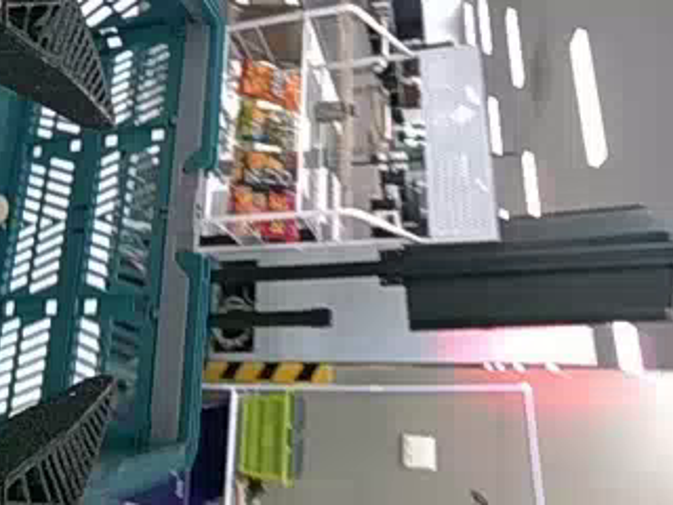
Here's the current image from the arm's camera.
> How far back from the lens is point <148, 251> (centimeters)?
Approx. 41.3 cm.
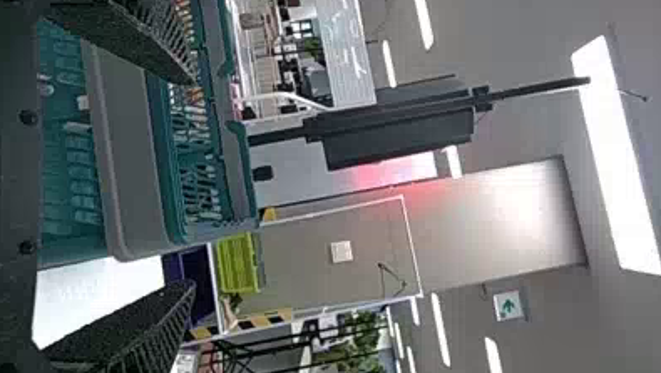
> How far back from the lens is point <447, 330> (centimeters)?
Approx. 593.1 cm.
